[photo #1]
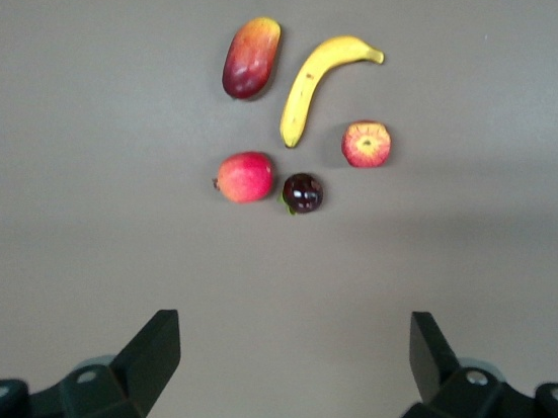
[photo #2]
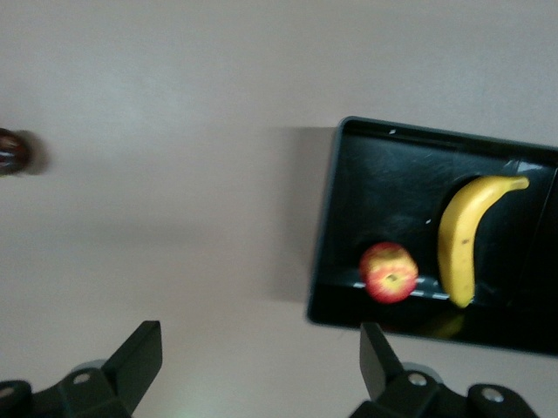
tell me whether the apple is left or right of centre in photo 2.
Right.
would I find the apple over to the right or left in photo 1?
Right.
